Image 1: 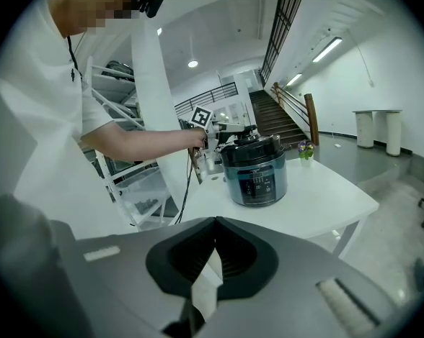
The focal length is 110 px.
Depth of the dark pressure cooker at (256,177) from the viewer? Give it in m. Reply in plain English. Roughly 0.31 m from the viewpoint.
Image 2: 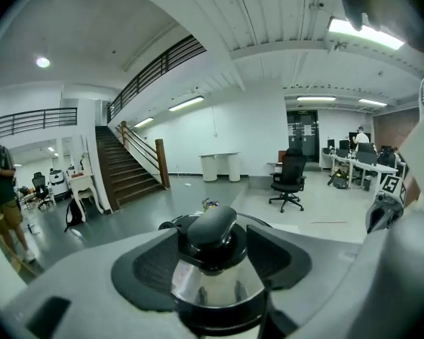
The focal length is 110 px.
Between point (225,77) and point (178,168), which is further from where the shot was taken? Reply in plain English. I'd go with point (178,168).
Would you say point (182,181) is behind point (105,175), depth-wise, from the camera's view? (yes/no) yes
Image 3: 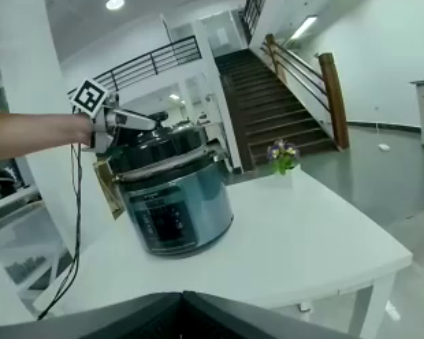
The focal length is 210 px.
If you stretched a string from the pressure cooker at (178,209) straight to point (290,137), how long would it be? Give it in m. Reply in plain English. Just about 3.03 m.
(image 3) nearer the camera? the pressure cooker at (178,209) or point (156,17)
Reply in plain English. The pressure cooker at (178,209).
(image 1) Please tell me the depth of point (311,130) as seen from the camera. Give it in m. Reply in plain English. It's 2.00 m away.
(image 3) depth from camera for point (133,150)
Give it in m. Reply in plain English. I'd estimate 0.38 m.
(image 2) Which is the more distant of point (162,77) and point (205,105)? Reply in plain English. Point (205,105) lies farther out.
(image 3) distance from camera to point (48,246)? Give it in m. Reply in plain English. About 0.92 m.
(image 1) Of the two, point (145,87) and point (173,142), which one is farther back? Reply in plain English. That would be point (145,87).
